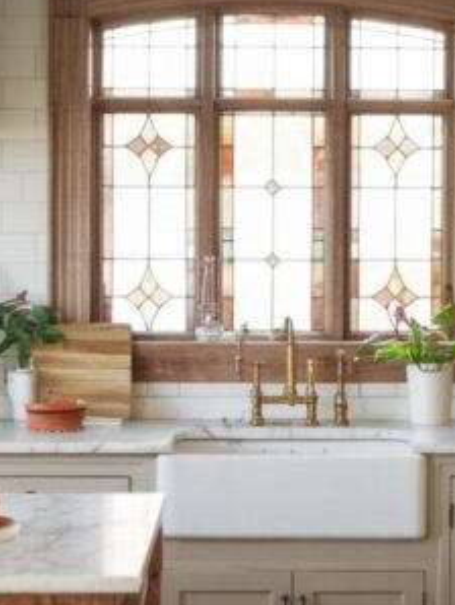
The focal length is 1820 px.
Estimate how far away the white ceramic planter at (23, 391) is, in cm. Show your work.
Opposite edges: (20, 367), (23, 423)
Physical span: about 21.2 cm
Apparent span = sqrt((23 - 20)^2 + (423 - 367)^2) = 56 px
Depth = focal length * physical span / apparent span = 1820 * 21.2 / 56 = 689.0 cm
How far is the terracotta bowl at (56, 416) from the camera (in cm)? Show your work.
Opposite edges: (26, 416), (86, 415)
Physical span: about 21.8 cm
Apparent span = sqrt((86 - 26)^2 + (416 - 415)^2) = 60 px
Depth = focal length * physical span / apparent span = 1820 * 21.8 / 60 = 661.3 cm
